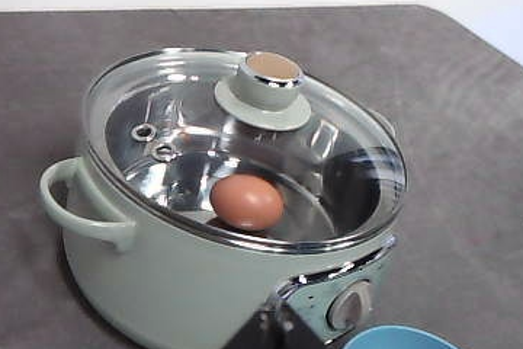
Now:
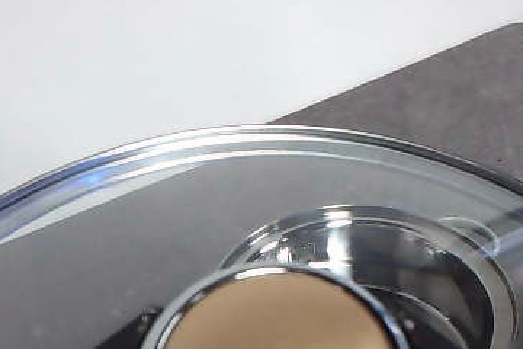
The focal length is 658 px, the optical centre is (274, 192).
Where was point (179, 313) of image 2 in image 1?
moved
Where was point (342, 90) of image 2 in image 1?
[251, 6]
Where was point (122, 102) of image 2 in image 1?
out of view
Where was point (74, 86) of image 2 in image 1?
out of view
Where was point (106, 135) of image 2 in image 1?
out of view
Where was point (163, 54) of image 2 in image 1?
out of view
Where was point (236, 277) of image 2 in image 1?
moved
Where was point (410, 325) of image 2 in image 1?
on the gripper
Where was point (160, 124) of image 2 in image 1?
out of view
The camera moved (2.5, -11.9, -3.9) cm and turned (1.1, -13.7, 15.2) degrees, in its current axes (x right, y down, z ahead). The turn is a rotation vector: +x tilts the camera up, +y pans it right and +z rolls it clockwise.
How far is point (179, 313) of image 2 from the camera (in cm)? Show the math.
Match in image 1: it moved, so can't triangulate
Depth by eye ≈ 10.8 cm
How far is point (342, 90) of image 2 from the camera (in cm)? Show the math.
Match in image 1: (251, 6)
Lens distortion: small
Without the rotation = (251, 6) rotated by (-1.1, 13.7, -15.2) degrees = (361, 9)
Disparity in y = 9 − 90 = -81 px
Pixels from centre = 9 − 192 = -183 px
Depth = (focal length × move down − pixels from centre × move ahead) / disparity = (658 × (-11.9) − (-183) × (-3.9)) / (-81) = (-7830.2 − 713.7) / (-81) = -8543.9 / (-81) = 105.5 cm
